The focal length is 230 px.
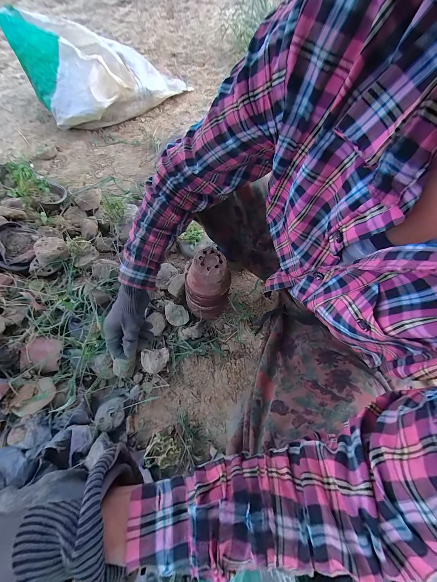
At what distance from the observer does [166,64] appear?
102.6 centimetres

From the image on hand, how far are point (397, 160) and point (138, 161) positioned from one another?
95.7 centimetres

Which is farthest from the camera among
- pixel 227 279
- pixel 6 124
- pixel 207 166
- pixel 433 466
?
pixel 6 124

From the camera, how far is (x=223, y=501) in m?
0.170

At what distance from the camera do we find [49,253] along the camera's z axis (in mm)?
560

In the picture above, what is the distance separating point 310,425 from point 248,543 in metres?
0.129

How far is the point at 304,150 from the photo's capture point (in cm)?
20.6

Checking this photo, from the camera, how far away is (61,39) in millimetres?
879

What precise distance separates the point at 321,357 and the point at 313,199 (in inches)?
9.15

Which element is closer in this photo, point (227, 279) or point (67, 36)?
point (227, 279)

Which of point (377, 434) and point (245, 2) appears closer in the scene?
point (377, 434)

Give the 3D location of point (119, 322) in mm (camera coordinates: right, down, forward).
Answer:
(-161, 49, 364)

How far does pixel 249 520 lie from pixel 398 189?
24.5cm

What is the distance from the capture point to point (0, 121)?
1.019m

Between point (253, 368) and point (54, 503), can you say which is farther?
point (253, 368)

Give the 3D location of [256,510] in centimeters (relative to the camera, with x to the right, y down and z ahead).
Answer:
(2.6, 15.2, 17.0)

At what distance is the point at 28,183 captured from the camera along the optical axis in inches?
24.19

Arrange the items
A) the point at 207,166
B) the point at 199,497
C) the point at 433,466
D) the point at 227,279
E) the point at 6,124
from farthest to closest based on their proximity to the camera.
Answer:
the point at 6,124 > the point at 227,279 > the point at 207,166 > the point at 199,497 > the point at 433,466

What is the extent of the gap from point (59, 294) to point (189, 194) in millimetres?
485

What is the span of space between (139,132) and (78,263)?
68.4 cm

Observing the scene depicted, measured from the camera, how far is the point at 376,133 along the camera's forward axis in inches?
5.63

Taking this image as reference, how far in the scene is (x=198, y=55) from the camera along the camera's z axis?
106.7 cm

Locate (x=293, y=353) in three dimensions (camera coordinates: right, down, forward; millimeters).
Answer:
(119, 98, 375)
